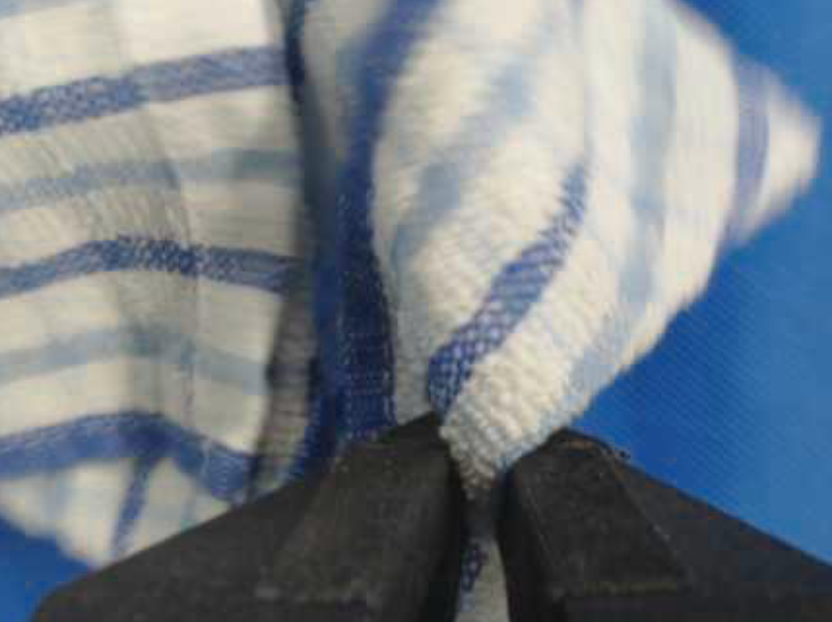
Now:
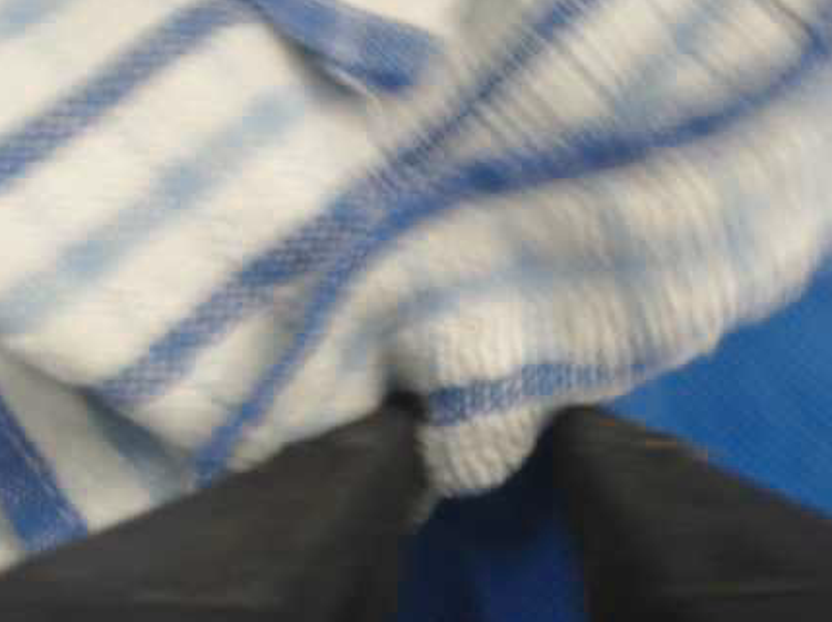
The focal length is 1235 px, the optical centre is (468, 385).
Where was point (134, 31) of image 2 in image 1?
out of view
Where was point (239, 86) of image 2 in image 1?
out of view
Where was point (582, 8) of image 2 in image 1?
out of view
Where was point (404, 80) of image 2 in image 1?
out of view
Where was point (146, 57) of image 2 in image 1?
out of view
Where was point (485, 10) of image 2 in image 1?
out of view
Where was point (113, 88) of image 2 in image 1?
out of view
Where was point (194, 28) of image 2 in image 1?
out of view
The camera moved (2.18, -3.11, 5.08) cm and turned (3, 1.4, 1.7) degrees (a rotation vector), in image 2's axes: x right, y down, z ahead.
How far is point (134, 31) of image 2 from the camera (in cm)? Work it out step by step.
Match in image 1: out of view, so can't triangulate
Estimated depth ≈ 14.7 cm
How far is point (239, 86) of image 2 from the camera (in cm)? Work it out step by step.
Match in image 1: out of view, so can't triangulate
Estimated depth ≈ 14.7 cm
